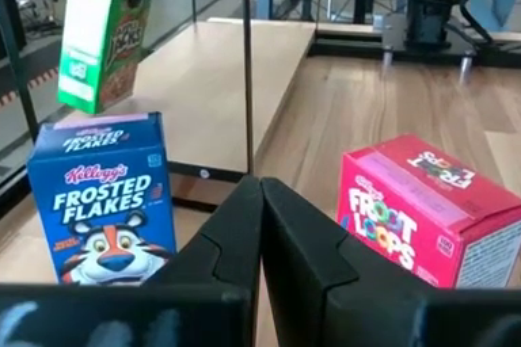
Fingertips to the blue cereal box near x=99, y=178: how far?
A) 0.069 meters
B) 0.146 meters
B
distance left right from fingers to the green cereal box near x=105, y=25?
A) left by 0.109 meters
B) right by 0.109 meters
A
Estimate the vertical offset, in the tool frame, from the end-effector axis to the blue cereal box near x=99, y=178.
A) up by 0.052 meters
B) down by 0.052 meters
B
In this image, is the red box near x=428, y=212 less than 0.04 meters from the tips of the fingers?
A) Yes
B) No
B
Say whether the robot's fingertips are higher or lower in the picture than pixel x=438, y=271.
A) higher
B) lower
A
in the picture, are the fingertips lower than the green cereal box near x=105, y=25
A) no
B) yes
B
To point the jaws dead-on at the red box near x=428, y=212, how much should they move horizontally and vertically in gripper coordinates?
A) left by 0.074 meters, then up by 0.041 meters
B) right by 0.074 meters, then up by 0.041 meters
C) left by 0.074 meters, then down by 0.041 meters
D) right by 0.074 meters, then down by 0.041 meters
D
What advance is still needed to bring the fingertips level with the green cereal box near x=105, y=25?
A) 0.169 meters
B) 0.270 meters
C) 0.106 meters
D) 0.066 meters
B
